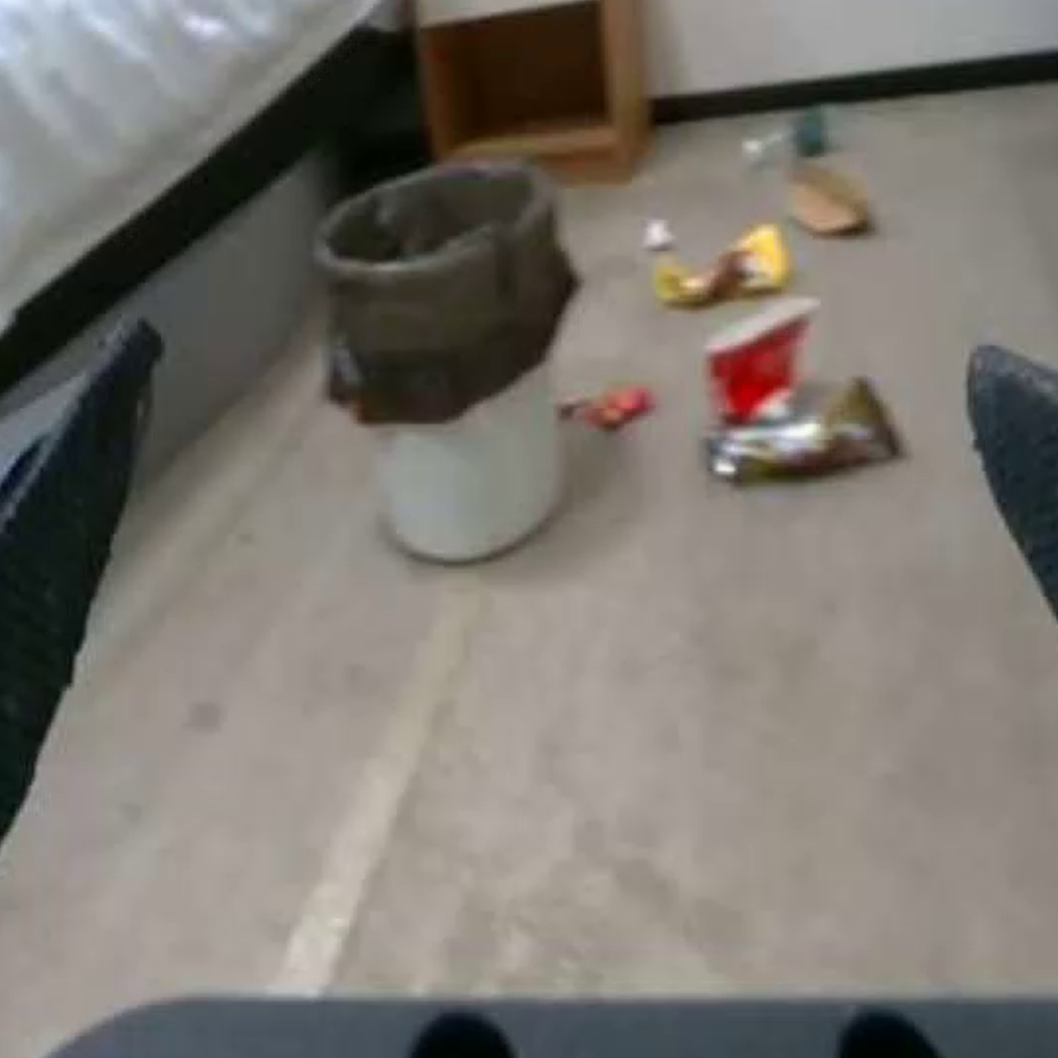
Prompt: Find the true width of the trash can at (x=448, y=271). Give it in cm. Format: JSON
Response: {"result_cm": 23.2}

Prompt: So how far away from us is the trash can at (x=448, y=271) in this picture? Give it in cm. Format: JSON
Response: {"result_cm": 88.2}

